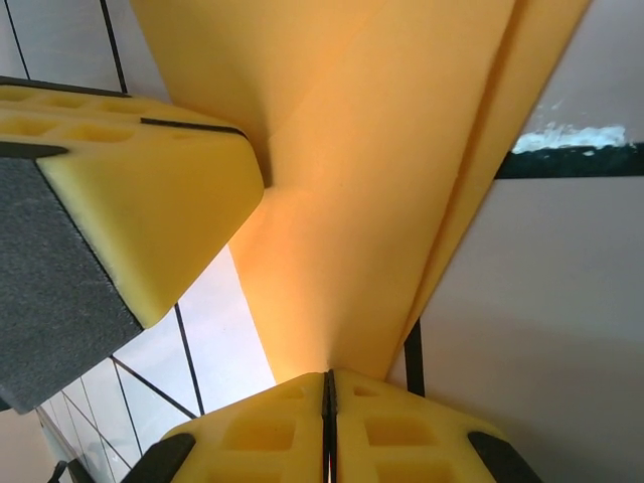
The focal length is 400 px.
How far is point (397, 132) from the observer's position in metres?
0.066

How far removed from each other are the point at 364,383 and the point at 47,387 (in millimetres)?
63

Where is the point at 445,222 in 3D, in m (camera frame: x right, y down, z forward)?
(0.020, -0.004, 0.066)

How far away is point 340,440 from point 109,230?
0.050 metres

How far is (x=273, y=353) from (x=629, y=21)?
0.323ft

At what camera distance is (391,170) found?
0.069 m

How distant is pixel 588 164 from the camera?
0.051m

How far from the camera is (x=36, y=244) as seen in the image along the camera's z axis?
0.208 feet

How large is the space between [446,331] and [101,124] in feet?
0.251

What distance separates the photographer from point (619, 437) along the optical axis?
58 millimetres

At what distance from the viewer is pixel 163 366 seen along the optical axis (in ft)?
0.577

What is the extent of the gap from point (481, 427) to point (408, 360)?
19mm

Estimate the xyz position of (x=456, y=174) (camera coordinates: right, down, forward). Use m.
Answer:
(0.021, -0.011, 0.062)

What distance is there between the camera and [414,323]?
0.076 metres

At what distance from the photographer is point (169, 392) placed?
180 mm

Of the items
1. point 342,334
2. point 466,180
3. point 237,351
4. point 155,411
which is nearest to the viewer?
point 466,180

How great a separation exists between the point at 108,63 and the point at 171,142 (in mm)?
82

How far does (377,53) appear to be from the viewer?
6.5 centimetres

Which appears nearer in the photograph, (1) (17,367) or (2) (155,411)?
(1) (17,367)

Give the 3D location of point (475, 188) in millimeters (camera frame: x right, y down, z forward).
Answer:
(24, -9, 61)

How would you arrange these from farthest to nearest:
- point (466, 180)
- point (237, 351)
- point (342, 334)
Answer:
point (237, 351) > point (342, 334) > point (466, 180)

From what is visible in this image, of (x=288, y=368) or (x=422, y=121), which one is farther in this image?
(x=288, y=368)

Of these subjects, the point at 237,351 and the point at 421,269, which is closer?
the point at 421,269
